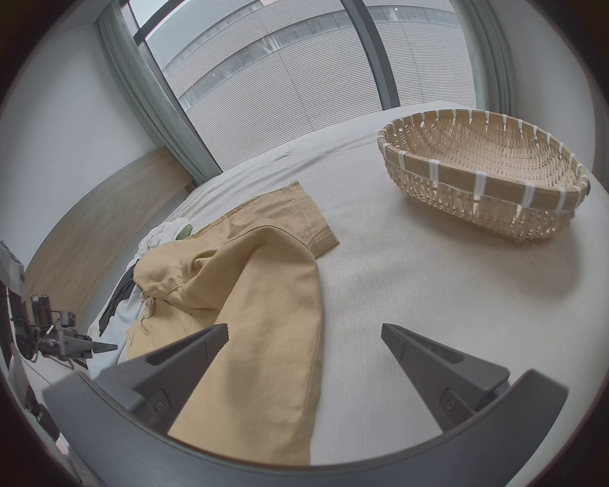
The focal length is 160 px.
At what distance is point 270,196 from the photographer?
13.94 inches

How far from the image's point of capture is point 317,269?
14.5cm

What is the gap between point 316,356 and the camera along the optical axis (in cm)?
10.6

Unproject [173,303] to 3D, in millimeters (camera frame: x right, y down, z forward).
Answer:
(-189, 86, 190)

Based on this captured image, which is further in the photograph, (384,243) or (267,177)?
(267,177)

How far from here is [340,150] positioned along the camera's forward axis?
0.40 meters

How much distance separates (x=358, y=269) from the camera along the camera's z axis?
0.482 ft

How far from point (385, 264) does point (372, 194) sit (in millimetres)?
120

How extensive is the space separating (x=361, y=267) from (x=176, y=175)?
1485 mm

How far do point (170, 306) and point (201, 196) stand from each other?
71.2 cm

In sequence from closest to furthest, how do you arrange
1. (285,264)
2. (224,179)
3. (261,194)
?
1. (285,264)
2. (261,194)
3. (224,179)

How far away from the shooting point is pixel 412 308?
0.10 meters

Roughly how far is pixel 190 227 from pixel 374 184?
1.790ft

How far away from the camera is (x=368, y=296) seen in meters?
0.13

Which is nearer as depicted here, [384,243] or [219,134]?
[384,243]

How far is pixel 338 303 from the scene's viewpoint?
0.14 m

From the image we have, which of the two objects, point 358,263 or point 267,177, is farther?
point 267,177

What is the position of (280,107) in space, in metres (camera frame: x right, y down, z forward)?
(-0.160, -0.929, 0.914)

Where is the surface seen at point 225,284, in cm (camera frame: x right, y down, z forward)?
(-8.0, 4.1, 15.5)

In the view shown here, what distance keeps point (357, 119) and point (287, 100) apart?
515 mm

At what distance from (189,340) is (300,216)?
21.1 centimetres

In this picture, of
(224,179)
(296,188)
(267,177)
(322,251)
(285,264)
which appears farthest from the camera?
(224,179)

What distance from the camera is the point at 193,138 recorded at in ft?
3.07
